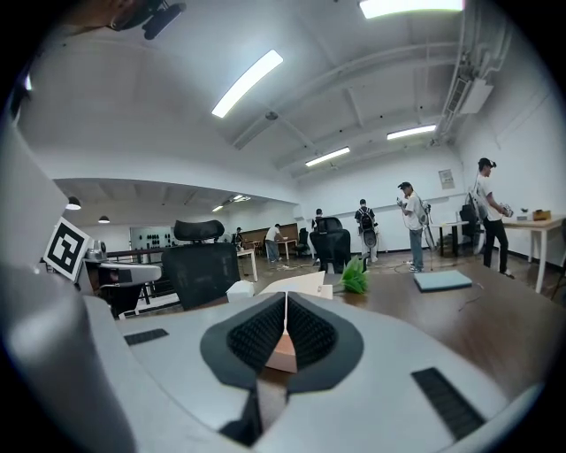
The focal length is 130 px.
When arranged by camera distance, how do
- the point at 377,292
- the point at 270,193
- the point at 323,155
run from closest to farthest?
the point at 377,292, the point at 323,155, the point at 270,193

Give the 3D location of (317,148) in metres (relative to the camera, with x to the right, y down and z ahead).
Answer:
(0.842, -2.147, 3.281)

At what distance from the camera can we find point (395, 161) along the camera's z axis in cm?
310.6

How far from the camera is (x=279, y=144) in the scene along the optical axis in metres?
3.388

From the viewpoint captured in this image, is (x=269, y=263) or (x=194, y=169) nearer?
(x=194, y=169)

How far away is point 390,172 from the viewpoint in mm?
3267

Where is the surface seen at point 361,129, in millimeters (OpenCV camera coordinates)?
(1831, -2376, 2576)

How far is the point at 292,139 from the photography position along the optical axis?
3.196 meters

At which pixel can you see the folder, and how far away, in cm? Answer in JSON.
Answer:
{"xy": [280, 351], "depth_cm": 24.5}

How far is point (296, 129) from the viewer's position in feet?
8.643

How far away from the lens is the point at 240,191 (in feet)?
10.408

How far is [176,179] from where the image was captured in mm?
2018

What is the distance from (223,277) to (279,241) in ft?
14.495

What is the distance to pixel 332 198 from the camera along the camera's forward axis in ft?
14.816

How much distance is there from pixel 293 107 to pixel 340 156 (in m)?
2.350

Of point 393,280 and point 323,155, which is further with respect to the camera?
point 323,155

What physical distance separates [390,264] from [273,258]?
12.820 ft

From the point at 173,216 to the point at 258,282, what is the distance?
5.071m
